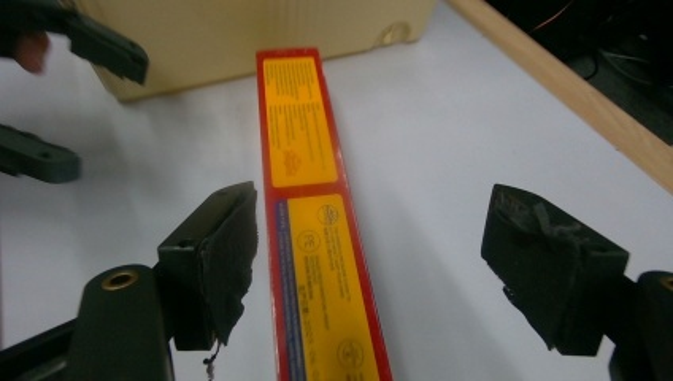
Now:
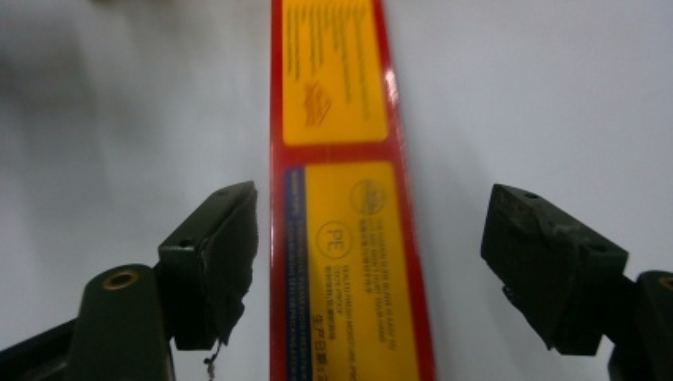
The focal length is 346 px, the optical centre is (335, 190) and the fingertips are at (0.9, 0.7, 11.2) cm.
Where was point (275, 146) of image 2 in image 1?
[267, 187]
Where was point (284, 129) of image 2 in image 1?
[272, 177]
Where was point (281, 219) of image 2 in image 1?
[274, 232]
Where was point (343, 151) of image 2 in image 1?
[311, 189]
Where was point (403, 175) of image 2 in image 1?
[349, 201]
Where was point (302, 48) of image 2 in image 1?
[280, 129]
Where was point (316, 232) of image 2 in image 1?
[297, 237]
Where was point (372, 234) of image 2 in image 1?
[332, 236]
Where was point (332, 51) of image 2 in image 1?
[300, 131]
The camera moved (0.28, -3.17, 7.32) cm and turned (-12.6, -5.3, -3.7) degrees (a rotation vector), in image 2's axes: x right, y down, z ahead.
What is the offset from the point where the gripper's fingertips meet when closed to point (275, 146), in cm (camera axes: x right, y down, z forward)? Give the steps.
Same point in image 1: (267, 187)
Lens distortion: small
Corrected for the turn = (267, 187) rotated by (12.6, 5.3, 3.7) degrees = (301, 107)
Shift in y = 107 - 146 = -39 px
Pixels from centre = 107 - 190 = -83 px
Depth = (focal length × move down - pixels from centre × move ahead) / shift = (346 × (-3.17) - (-83) × 7.32) / (-39) = (-1096.82 - (-607.56)) / (-39) = -489.26 / (-39) = 12.5 cm
Right of the camera = (x - centre x) × depth / focal length = (275 - 335) × 12.5 / 346 = -2.2 cm
Down from the camera = (y - centre y) × depth / focal length = (146 - 190) × 12.5 / 346 = -1.6 cm
From the fingertips = (right, down, depth) - fingertips = (-2.2, -1.6, 12.5) - (0.9, 0.7, 11.2) = (-3.1, -2.3, 1.3) cm
Would closing now pinch that exact spot? no
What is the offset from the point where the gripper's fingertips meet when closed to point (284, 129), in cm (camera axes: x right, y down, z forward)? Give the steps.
Same point in image 1: (272, 177)
Lens distortion: small
Corrected for the turn = (272, 177) rotated by (12.6, 5.3, 3.7) degrees = (307, 96)
Shift in y = 96 - 129 = -33 px
Pixels from centre = 96 - 190 = -94 px
Depth = (focal length × move down - pixels from centre × move ahead) / shift = (346 × (-3.17) - (-94) × 7.32) / (-33) = (-1096.82 - (-688.08)) / (-33) = -408.74 / (-33) = 12.4 cm
Right of the camera = (x - centre x) × depth / focal length = (284 - 335) × 12.4 / 346 = -1.8 cm
Down from the camera = (y - centre y) × depth / focal length = (129 - 190) × 12.4 / 346 = -2.2 cm
From the fingertips = (right, down, depth) - fingertips = (-1.8, -2.2, 12.4) - (0.9, 0.7, 11.2) = (-2.7, -2.9, 1.2) cm
Would closing now pinch that exact spot? no
